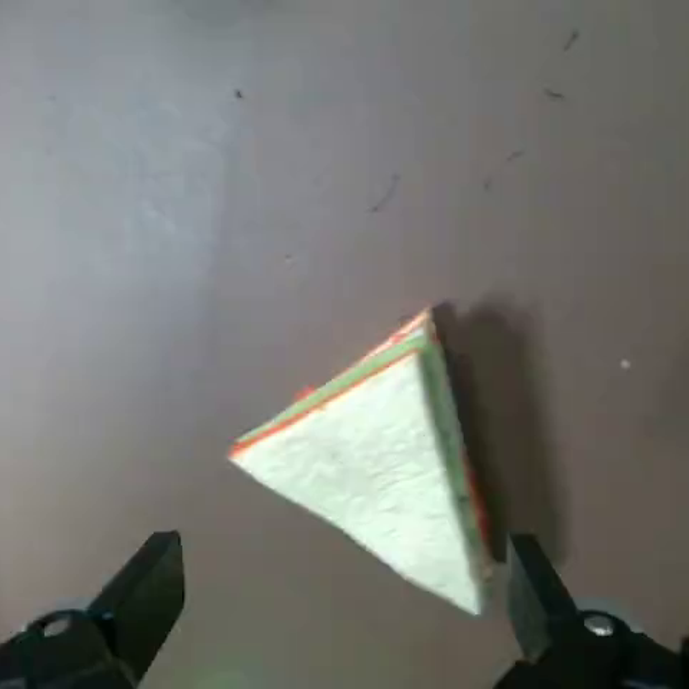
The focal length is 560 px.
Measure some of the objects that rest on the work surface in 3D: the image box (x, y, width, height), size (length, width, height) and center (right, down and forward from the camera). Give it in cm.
white triangular toy sandwich: [231, 310, 257, 304], [12.8, 10.9, 5.1], [3.1, 6.7, 27.4] cm

